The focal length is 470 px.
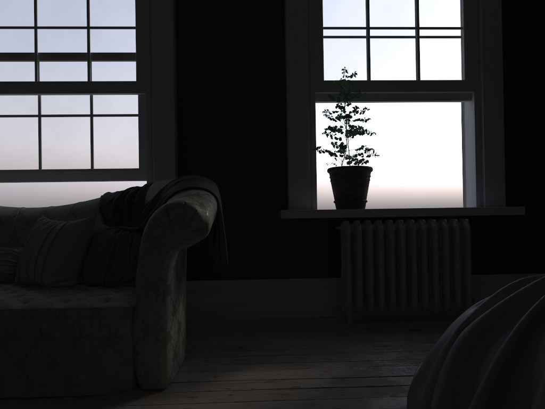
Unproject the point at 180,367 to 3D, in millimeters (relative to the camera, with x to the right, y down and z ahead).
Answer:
(-521, 866, 2660)

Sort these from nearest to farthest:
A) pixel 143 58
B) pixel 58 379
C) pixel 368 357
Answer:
pixel 58 379
pixel 368 357
pixel 143 58

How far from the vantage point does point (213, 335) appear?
3436 mm

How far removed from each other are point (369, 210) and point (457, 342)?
235cm

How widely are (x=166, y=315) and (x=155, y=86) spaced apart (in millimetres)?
2219

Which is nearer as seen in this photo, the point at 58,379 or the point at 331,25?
the point at 58,379

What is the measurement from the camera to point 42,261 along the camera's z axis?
286cm

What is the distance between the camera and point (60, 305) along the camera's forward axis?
2.38 meters

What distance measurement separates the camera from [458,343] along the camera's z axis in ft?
4.84

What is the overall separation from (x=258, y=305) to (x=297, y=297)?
334 mm

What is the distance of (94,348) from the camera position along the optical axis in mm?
2338

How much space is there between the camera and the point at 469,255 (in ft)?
12.2

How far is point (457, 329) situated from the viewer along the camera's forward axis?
5.13ft

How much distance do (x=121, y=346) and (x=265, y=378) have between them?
2.49 feet

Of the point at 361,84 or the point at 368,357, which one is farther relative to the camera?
the point at 361,84

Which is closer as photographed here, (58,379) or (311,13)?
(58,379)

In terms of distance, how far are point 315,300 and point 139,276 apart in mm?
2021

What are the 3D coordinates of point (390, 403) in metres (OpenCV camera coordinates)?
(0.54, 0.86, 2.14)

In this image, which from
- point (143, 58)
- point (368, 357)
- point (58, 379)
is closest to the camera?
point (58, 379)

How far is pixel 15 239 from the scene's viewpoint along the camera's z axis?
3.26m

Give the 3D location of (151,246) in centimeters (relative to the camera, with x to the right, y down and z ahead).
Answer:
(-60, 16, 235)

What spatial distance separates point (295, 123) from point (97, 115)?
1.66 metres

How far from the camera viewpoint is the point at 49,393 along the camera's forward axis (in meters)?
2.27
